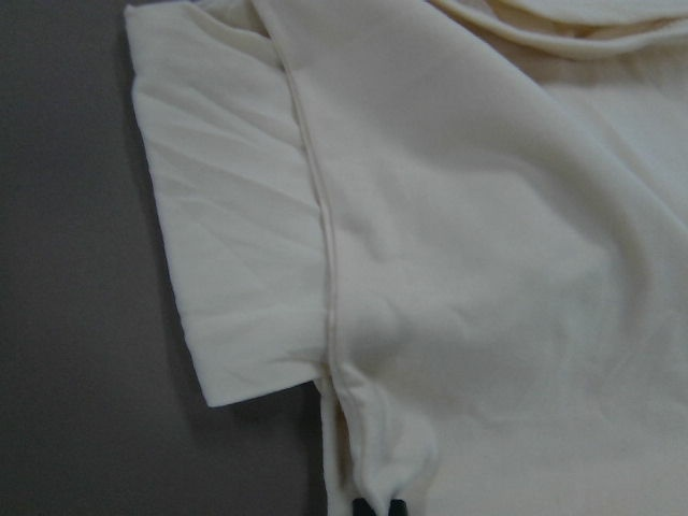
| the surface at (9,440) range from camera (centimetres) | 14.6 |
| sensor-to-surface at (291,356) distance (centimetres) | 15.8 |
| the surface at (357,233) → the surface at (184,467) length (centimetres) | 9.3 |
| the surface at (372,117) camera distance (centimetres) | 18.9 |
| the surface at (357,233) observed depth (centimetres) | 17.5 |
| the surface at (575,130) depth from viewpoint (centimetres) | 19.1 |
